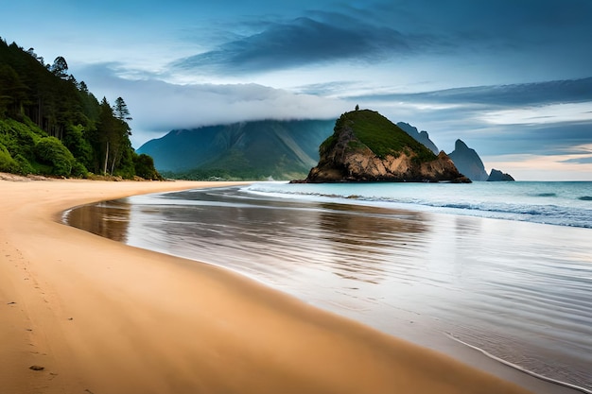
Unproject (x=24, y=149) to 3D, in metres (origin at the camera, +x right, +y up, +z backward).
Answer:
(-39.53, 6.87, -56.47)

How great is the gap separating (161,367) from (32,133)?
7186 cm

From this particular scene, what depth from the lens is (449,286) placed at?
20.1ft

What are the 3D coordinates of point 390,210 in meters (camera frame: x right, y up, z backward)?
(6.01, -0.85, -24.81)

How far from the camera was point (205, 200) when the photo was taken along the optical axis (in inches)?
1237

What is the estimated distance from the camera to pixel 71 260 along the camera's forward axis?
22.4 feet

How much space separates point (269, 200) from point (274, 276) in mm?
27696

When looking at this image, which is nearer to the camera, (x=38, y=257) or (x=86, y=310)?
(x=86, y=310)

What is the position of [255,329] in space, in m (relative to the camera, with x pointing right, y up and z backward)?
(-0.42, -1.39, -4.07)

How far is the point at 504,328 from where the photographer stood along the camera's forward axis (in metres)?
4.30

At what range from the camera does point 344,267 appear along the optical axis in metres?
7.36

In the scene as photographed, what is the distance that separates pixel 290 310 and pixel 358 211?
19.0m

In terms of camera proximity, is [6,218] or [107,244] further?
[6,218]

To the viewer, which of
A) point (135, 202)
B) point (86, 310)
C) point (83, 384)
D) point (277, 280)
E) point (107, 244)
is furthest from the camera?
point (135, 202)

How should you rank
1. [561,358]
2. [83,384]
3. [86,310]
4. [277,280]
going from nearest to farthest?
[83,384]
[561,358]
[86,310]
[277,280]

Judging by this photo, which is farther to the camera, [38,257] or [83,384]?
[38,257]

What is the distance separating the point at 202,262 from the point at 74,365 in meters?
4.67

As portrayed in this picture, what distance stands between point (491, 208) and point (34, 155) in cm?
6088

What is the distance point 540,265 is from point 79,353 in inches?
335

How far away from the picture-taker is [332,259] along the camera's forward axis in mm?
8195

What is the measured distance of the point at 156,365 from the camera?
308 centimetres

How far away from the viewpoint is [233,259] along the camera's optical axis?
320 inches

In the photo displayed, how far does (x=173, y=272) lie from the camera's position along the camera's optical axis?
6473 mm
